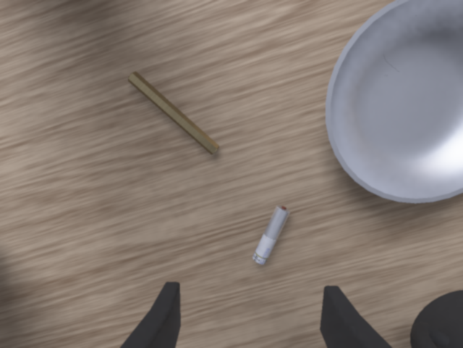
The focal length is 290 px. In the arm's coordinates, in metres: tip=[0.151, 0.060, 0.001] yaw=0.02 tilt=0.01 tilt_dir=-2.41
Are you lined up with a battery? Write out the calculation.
Battery: pixel (270, 234)
Where the gripper would land: (245, 226)
Offset right in the image ~ 0.018 m
Offset up in the image ~ -0.001 m
Image right, in the arm's axes = (cos(yaw), sin(yaw)) = (cos(0.02), sin(0.02)) = (1.000, 0.020)
Image up, in the arm's axes = (-sin(yaw), cos(yaw)) = (-0.020, 1.000)
Move = offset right * image right + offset up * image up = 0.018 * (1.000, 0.020) + (-0.001) * (-0.020, 1.000) = (0.018, -0.001) m
Target = tip + move = (0.151, 0.060) + (0.018, -0.001) = (0.169, 0.059) m
Distance to move = sqrt(0.018**2 + (-0.001)**2) = 0.018 m
Lined up (within 0.02 m)? 0.018 < 0.02, so yes
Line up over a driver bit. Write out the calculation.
Driver bit: pixel (173, 112)
Where the gripper would land: (245, 226)
Offset right in the image ~ -0.049 m
Offset up in the image ~ 0.082 m
Image right, in the arm's axes = (cos(yaw), sin(yaw)) = (cos(0.02), sin(0.02)) = (1.000, 0.020)
Image up, in the arm's axes = (-sin(yaw), cos(yaw)) = (-0.020, 1.000)
Move = offset right * image right + offset up * image up = -0.049 * (1.000, 0.020) + 0.082 * (-0.020, 1.000) = (-0.051, 0.081) m
Target = tip + move = (0.151, 0.060) + (-0.051, 0.081) = (0.100, 0.141) m
Distance to move = sqrt((-0.051)**2 + 0.081**2) = 0.096 m
Lined up before moving (within 0.02 m)? 0.096 >= 0.02, so no
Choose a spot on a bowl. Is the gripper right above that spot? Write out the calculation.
Bowl: pixel (401, 102)
Where the gripper would land: (245, 226)
Offset right in the image ~ 0.100 m
Offset up in the image ~ 0.092 m
Image right, in the arm's axes = (cos(yaw), sin(yaw)) = (cos(0.02), sin(0.02)) = (1.000, 0.020)
Image up, in the arm's axes = (-sin(yaw), cos(yaw)) = (-0.020, 1.000)
Move = offset right * image right + offset up * image up = 0.100 * (1.000, 0.020) + 0.092 * (-0.020, 1.000) = (0.098, 0.094) m
Target = tip + move = (0.151, 0.060) + (0.098, 0.094) = (0.249, 0.154) m
Distance to move = sqrt(0.098**2 + 0.094**2) = 0.136 m
Lined up (within 0.02 m)? 0.136 >= 0.02, so no
